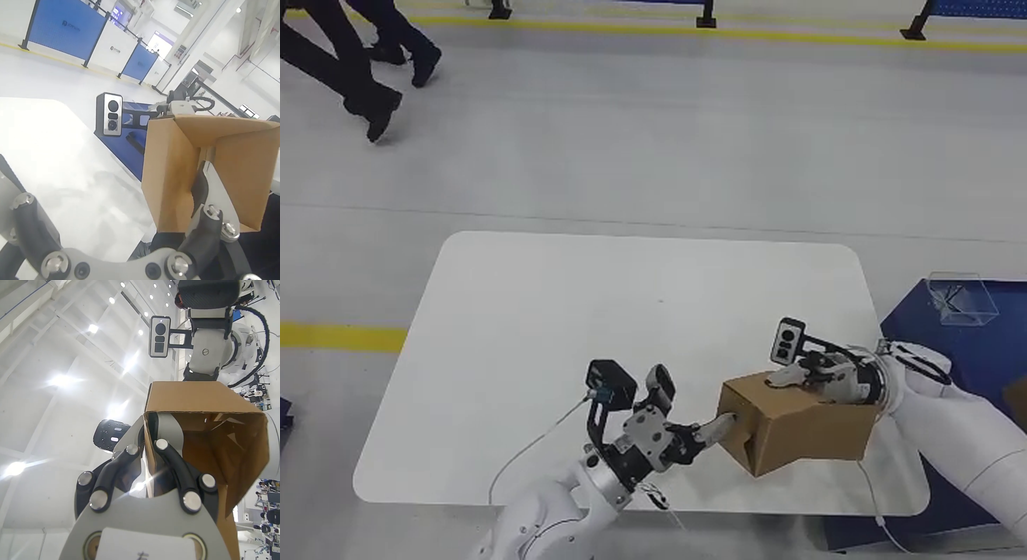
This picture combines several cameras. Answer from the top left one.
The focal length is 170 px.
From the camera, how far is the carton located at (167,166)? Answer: 0.12 m
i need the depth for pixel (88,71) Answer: 3.81 m
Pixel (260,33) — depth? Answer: 5.82 m
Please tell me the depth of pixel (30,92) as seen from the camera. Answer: 1.88 m
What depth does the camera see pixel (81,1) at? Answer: 2.82 m
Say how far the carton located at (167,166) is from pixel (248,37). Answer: 8.07 m
